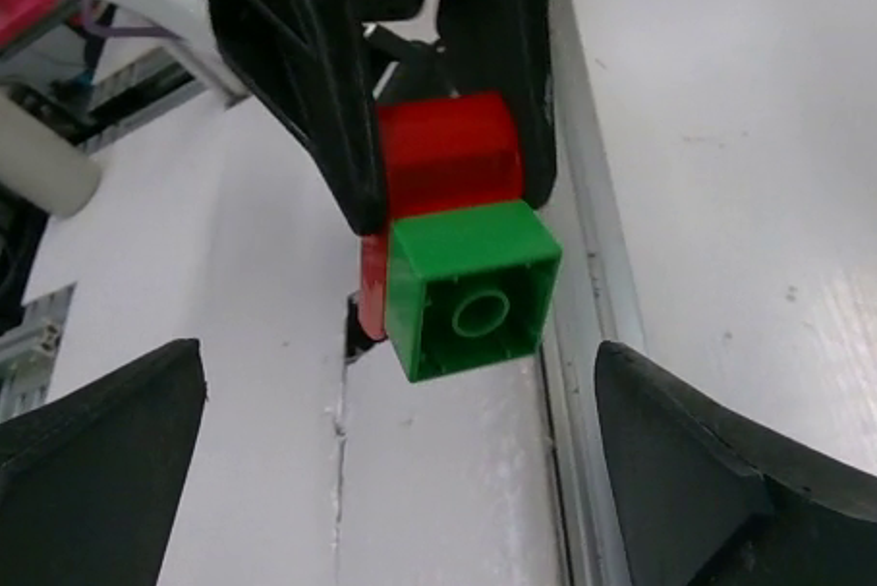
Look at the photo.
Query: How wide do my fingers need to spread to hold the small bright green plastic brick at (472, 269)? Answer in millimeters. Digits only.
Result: 36
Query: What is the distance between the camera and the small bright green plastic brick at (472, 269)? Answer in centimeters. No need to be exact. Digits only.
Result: 15
